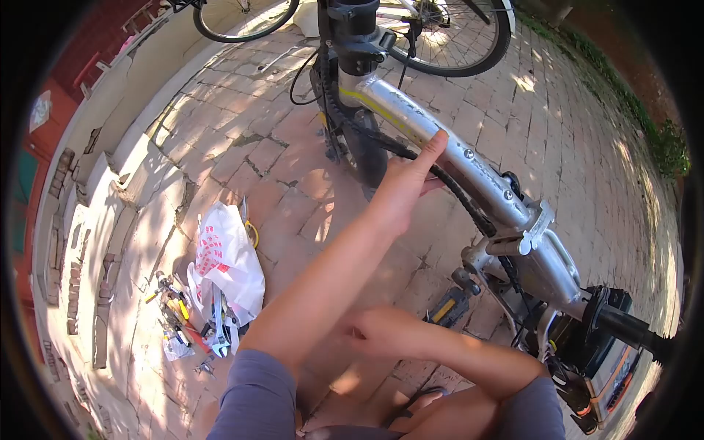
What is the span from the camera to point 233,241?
529mm

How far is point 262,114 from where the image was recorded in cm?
81.7

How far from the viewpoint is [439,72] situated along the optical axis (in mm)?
801

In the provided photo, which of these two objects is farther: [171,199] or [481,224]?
[171,199]

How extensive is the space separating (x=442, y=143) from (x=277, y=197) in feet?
1.97

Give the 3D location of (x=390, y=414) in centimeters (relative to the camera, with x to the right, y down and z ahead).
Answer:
(11.8, 61.4, 54.1)

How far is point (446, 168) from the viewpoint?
9.70 inches

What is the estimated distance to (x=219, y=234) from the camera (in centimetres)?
51.8

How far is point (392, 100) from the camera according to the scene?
0.789ft

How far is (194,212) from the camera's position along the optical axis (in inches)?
28.47

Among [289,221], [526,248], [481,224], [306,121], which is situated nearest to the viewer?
[526,248]

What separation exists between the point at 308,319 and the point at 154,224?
0.96 metres

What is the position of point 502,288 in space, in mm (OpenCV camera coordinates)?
(304, 125, 377)

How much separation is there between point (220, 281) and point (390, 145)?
0.54 m

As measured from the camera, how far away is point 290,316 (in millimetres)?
224

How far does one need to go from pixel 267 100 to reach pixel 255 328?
3.168 ft

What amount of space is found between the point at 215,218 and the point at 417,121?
1.663ft

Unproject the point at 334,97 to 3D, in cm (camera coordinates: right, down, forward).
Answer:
(-3.3, -21.5, 32.5)

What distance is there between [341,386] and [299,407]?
181mm

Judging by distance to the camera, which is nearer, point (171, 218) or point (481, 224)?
point (481, 224)

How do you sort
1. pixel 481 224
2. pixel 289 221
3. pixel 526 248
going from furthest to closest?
pixel 289 221
pixel 481 224
pixel 526 248

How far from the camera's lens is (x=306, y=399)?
0.56 m

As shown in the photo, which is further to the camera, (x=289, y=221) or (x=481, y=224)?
(x=289, y=221)
